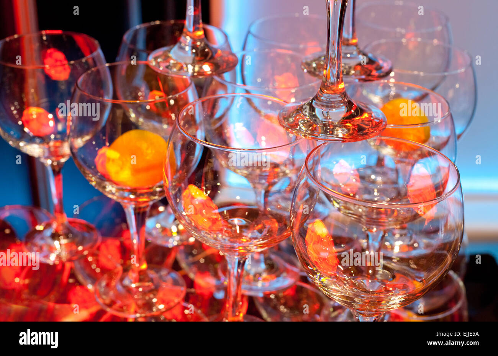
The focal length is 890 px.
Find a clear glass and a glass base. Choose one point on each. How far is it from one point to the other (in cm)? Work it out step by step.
Clear glass: at (131, 169), depth ≈ 58.7 cm
Glass base: at (332, 118), depth ≈ 52.1 cm
Offset in the image plane ≈ 13.0 cm
Depth offset = 58.7 − 52.1 = 6.6 cm
Distance = √(offset in the image plane² + depth offset²) = √(13.0² + 6.6²) = 14.6 cm
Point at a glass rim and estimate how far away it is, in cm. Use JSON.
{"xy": [383, 203], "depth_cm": 47.0}
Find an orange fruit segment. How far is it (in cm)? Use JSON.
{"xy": [135, 159], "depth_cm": 58.7}
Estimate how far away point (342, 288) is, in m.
0.503
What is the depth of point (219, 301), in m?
0.648
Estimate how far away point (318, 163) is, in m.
0.539
